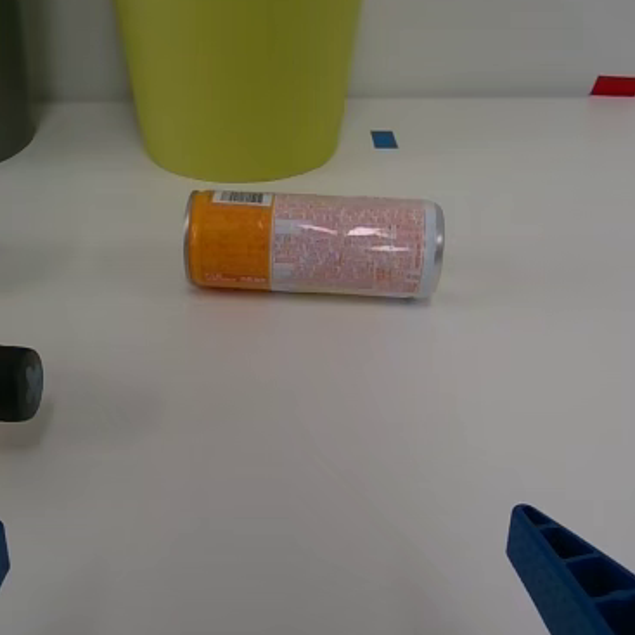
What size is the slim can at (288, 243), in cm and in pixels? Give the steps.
True size: about 13.0 cm
Opposite edges: (186, 238), (441, 251)
Size in pixels = sqrt((441 - 186)^2 + (251 - 238)^2) = 255 px
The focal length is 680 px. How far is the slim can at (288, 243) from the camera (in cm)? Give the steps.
Distance from the camera = focal length * true size / size in pixels = 680 * 13.0 / 255 = 34.7 cm
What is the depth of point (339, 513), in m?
0.26
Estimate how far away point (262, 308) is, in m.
0.37
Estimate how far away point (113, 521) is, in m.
0.26
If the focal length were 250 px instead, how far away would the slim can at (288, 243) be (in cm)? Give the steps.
Distance from the camera = focal length * true size / size in pixels = 250 * 13.0 / 255 = 12.7 cm
